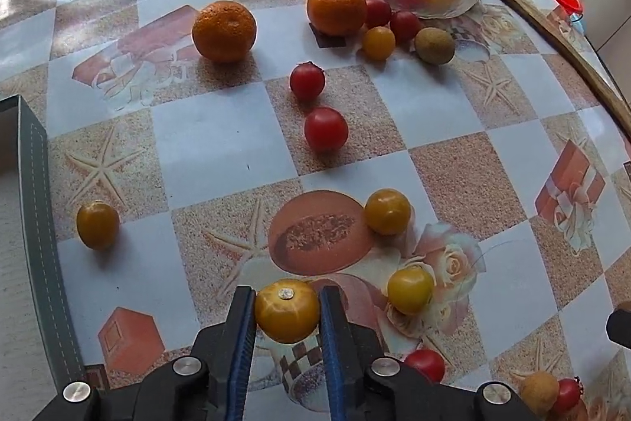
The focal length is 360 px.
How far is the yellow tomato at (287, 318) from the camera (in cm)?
12.0
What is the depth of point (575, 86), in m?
0.251
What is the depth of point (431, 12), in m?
0.216
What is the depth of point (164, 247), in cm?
16.2
